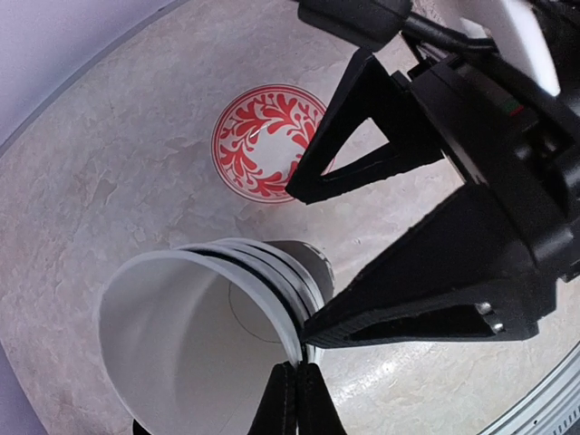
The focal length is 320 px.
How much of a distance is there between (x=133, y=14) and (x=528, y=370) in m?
0.728

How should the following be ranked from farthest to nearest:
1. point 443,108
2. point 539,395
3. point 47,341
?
1. point 47,341
2. point 539,395
3. point 443,108

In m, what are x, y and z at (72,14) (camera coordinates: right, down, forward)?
(-0.294, -0.274, 0.297)

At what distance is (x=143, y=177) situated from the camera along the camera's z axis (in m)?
0.348

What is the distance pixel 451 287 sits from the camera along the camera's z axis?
6.0cm

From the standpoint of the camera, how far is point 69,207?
0.352 meters

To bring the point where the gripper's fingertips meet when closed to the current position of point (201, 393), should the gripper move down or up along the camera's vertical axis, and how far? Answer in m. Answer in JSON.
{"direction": "down", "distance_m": 0.035}

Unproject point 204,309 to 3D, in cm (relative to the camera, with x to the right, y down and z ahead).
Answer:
(-4.7, 4.9, 16.5)

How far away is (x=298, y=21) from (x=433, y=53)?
12.66 inches

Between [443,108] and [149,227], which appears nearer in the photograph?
[443,108]

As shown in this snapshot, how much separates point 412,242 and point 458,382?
33.5 centimetres

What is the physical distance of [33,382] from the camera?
1.090 ft

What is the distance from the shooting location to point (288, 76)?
348mm

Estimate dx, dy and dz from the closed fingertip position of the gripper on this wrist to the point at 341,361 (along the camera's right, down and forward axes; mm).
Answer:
(52, 100, 219)

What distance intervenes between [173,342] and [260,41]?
353mm

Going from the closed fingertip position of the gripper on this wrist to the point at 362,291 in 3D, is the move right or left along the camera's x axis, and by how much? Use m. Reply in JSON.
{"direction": "right", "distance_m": 0.018}

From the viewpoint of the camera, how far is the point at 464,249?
5.9 centimetres

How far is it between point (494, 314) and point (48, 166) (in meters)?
0.504

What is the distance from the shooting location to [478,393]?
0.973 feet

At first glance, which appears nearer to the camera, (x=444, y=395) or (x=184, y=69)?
(x=444, y=395)

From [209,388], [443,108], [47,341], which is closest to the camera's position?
[443,108]

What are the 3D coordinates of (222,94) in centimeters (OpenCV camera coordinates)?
(-8.0, -14.5, 35.1)

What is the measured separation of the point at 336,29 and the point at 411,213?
291 millimetres

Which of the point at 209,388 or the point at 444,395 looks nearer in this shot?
the point at 209,388

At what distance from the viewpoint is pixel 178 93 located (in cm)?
35.6

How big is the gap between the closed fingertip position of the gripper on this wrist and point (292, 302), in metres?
0.031

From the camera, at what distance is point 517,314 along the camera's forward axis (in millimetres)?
64
